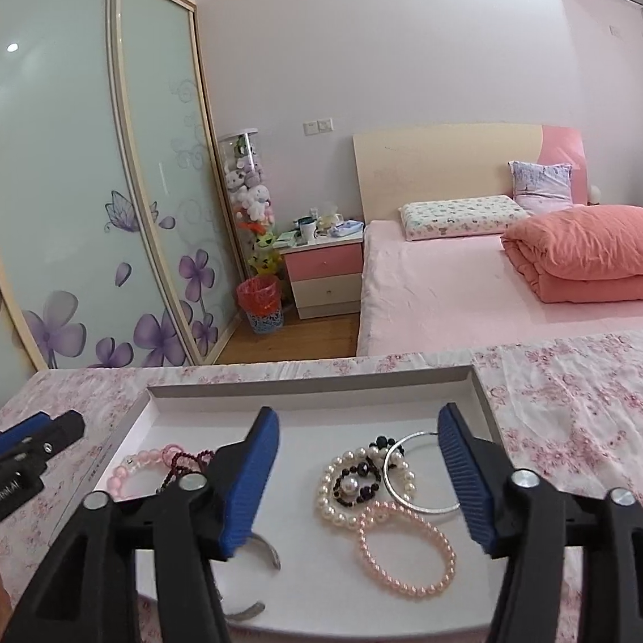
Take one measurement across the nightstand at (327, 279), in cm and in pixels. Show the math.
Real span: about 46.0 cm
Endpoints: (320, 237), (333, 314)
Span in the image = sqrt((333 - 320)^2 + (314 - 237)^2) = 78 px
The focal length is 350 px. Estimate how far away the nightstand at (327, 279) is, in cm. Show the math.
Distance = focal length * real span / span in the image = 350 * 46.0 / 78 = 206.4 cm
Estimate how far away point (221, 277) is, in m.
2.031
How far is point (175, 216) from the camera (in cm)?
155.0
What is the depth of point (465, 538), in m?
0.181
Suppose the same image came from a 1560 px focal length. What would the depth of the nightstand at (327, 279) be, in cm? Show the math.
Distance = focal length * real span / span in the image = 1560 * 46.0 / 78 = 920.0 cm
